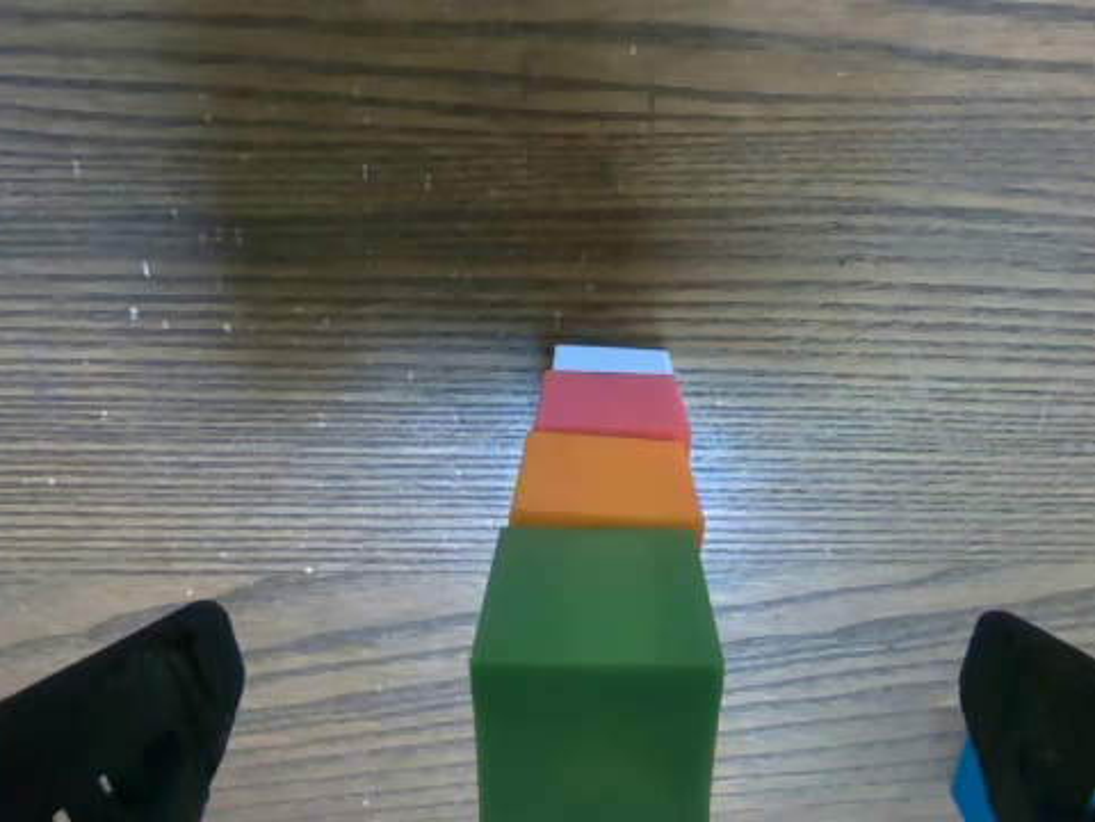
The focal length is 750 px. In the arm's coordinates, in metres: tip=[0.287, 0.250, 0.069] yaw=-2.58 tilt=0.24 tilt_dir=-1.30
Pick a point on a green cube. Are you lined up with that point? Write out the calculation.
Green cube: pixel (598, 651)
Spot straight below the gripper: (603, 640)
Error right in the image ~ 0.000 m
Error up in the image ~ 0.011 m
Image right, in the arm's axes = (cos(yaw), sin(yaw)) = (cos(-2.58), sin(-2.58)) = (-0.846, -0.533)
Image up, in the arm's axes = (-sin(yaw), cos(yaw)) = (0.533, -0.846)
Move = error right * image right + error up * image up = 0.000 * (-0.846, -0.533) + 0.011 * (0.533, -0.846) = (0.006, -0.009) m
New position = tip + move = (0.287, 0.250) + (0.006, -0.009) = (0.293, 0.241) m
Distance to move = sqrt(0.006**2 + (-0.009)**2) = 0.011 m
Lined up (within 0.02 m)? 0.011 < 0.02, so yes
